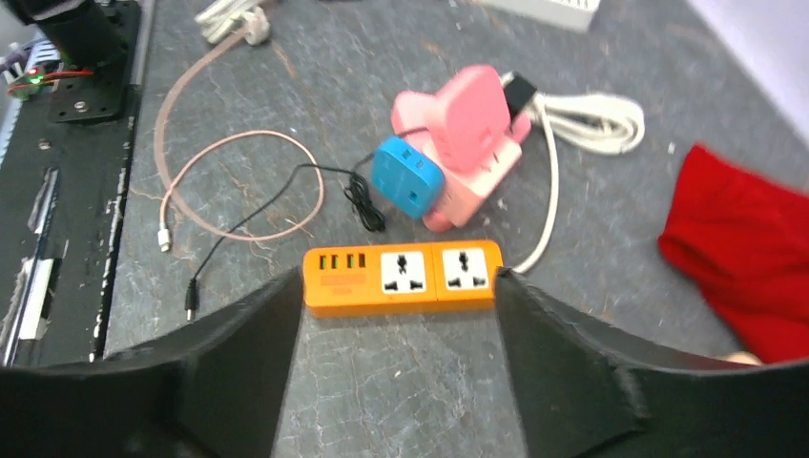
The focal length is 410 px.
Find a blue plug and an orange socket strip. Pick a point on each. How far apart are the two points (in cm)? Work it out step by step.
Blue plug: pixel (405, 176), depth ≈ 30.7 cm
Orange socket strip: pixel (366, 281), depth ≈ 32.1 cm
Gap in the image plane ≈ 8.5 cm
Depth gap = 32.1 − 30.7 = 1.4 cm
Distance = √(gap in the image plane² + depth gap²) = √(8.5² + 1.4²) = 8.6 cm
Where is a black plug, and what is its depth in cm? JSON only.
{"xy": [192, 293], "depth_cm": 33.8}
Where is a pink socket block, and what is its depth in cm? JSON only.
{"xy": [467, 119], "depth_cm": 27.4}
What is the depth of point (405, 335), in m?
0.332
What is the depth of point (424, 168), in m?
0.298
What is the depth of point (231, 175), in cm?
40.3
